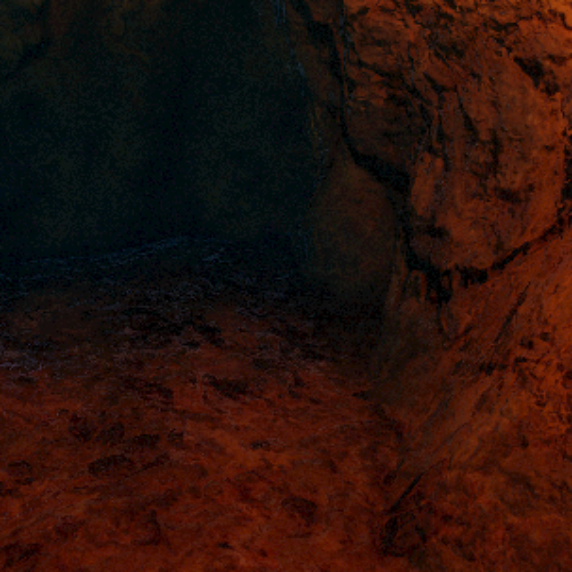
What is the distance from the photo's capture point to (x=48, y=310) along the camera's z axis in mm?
4178

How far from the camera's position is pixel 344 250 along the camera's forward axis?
4.86 metres

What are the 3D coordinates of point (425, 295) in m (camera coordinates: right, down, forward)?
(0.73, 0.03, 3.56)

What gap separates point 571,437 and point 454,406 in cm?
74

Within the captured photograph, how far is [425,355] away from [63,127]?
420 centimetres

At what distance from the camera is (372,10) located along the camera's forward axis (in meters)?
4.05

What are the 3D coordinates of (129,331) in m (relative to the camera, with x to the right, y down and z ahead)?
(-1.04, 0.29, 3.91)

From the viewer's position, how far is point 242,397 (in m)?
3.22

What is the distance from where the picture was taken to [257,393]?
329 centimetres

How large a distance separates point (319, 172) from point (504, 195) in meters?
2.23

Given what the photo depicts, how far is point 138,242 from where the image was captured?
6.02 metres

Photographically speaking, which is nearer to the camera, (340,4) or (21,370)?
(21,370)

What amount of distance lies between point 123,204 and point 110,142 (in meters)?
0.66

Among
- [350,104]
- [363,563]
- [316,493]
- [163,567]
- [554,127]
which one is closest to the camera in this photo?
[163,567]

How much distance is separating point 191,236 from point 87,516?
14.2 feet

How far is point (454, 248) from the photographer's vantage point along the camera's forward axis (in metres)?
3.47

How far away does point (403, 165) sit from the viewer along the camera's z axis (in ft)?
14.8

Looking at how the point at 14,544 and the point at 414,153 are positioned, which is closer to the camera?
the point at 14,544

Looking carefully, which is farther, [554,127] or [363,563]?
[554,127]

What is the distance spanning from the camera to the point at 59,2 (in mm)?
4979

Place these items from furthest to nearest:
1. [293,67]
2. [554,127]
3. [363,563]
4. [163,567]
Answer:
[293,67] → [554,127] → [363,563] → [163,567]

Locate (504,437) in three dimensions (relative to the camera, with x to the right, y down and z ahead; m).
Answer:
(0.66, 0.46, 2.15)

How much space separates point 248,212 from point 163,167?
1.05m
